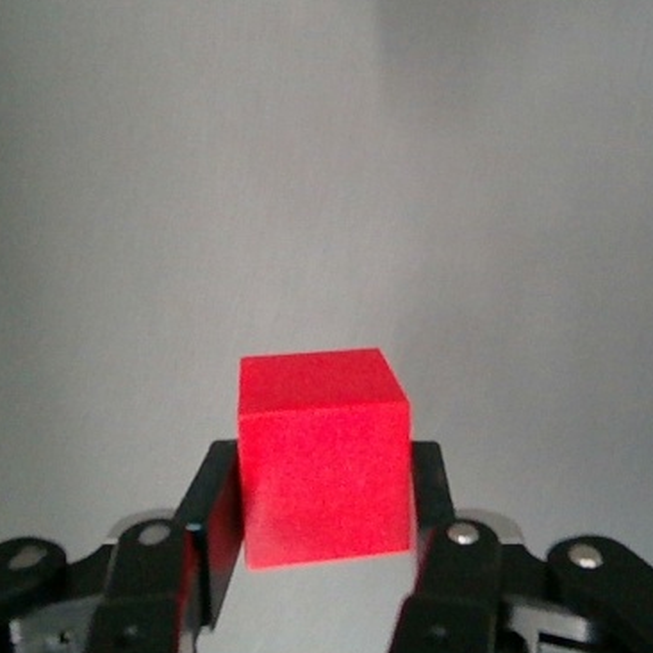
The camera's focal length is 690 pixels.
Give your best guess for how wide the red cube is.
roughly 0.035 m
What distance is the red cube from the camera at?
roughly 0.143 m
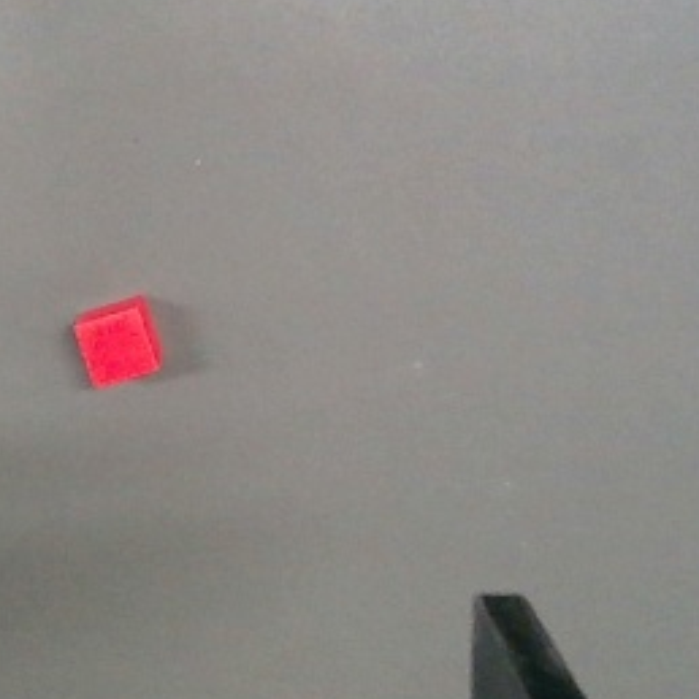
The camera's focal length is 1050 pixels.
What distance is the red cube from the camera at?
roughly 0.566 m
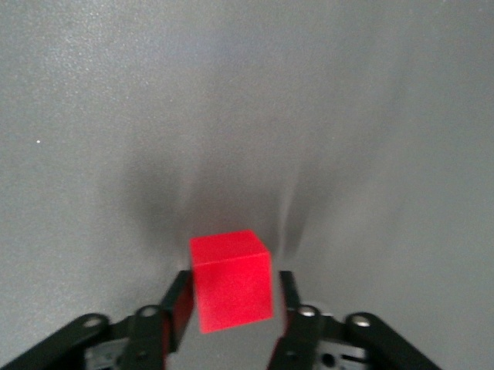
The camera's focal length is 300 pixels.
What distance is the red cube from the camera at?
roughly 0.134 m
